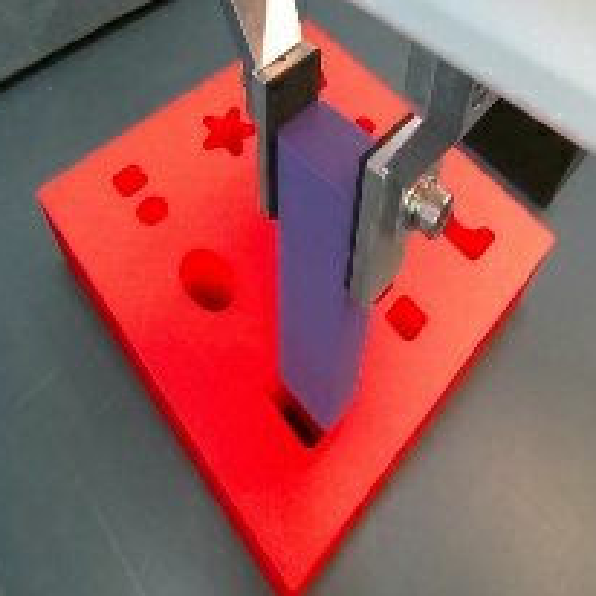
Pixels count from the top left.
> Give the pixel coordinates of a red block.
x=198, y=360
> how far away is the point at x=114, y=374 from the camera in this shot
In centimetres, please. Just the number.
27.6
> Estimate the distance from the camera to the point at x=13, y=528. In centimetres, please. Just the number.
23.4
